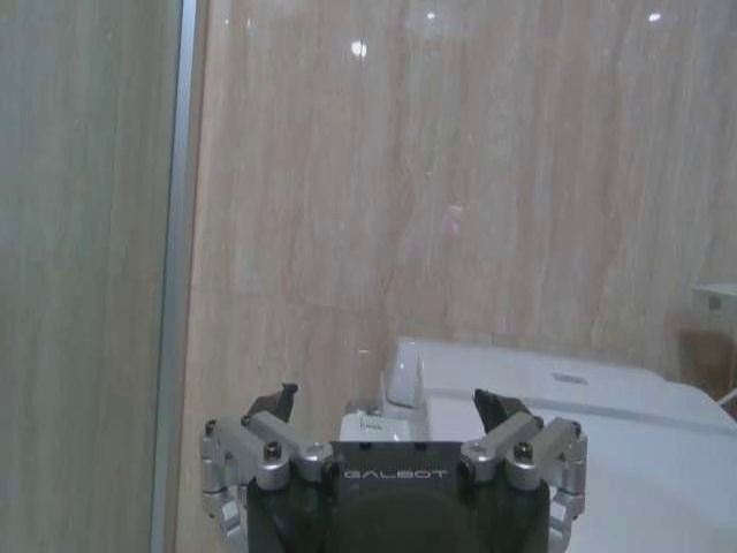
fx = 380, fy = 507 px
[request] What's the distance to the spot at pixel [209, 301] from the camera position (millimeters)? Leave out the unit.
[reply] 672
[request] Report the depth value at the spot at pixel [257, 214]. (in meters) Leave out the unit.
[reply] 0.691
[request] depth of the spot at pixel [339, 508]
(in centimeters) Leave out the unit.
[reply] 11.0
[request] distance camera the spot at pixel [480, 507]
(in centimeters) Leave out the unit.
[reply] 11.3
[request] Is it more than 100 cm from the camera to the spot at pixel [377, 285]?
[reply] no
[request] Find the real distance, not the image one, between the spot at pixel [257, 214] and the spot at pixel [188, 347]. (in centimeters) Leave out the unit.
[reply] 21.4
